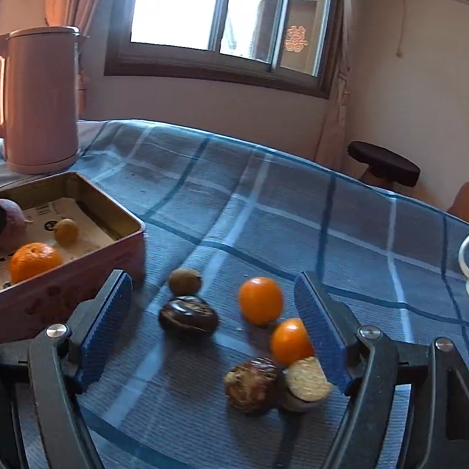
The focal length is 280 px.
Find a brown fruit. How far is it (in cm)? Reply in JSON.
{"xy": [184, 281], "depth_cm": 21.9}
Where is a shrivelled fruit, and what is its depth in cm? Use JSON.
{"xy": [252, 386], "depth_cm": 13.4}
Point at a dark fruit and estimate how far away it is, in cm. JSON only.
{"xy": [189, 317], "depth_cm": 17.7}
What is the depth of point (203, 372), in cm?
16.5
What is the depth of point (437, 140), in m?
1.661
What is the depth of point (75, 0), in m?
0.723
